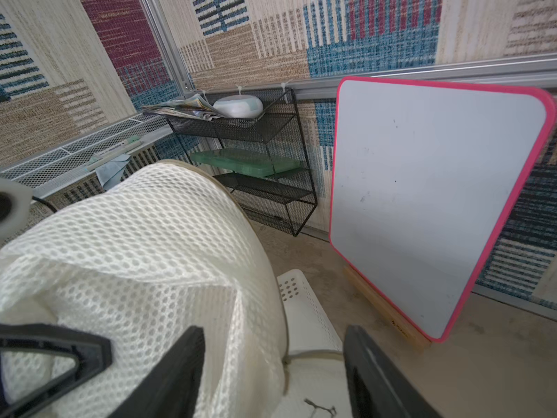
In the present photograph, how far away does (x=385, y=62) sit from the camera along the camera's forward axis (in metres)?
0.38

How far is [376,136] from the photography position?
0.37 meters

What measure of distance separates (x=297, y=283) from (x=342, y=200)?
19.5cm

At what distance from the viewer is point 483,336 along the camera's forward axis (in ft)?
1.38

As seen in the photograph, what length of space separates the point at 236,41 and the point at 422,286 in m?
0.58

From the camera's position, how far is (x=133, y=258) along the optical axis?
0.13 metres

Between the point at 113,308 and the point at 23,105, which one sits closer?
the point at 113,308

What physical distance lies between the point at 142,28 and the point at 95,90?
195mm

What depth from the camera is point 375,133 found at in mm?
367

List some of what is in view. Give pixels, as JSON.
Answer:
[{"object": "mesh", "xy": [143, 246]}]

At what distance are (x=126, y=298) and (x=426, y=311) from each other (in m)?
0.42

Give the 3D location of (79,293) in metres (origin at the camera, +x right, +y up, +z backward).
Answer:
(-0.112, -0.044, -0.130)

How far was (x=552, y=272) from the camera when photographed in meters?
0.42

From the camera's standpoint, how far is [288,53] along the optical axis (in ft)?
1.54

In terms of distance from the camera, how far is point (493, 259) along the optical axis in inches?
18.32

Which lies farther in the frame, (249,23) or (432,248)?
(249,23)

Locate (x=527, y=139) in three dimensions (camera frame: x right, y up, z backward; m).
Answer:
(0.229, 0.060, -0.219)

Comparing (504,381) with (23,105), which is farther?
(23,105)
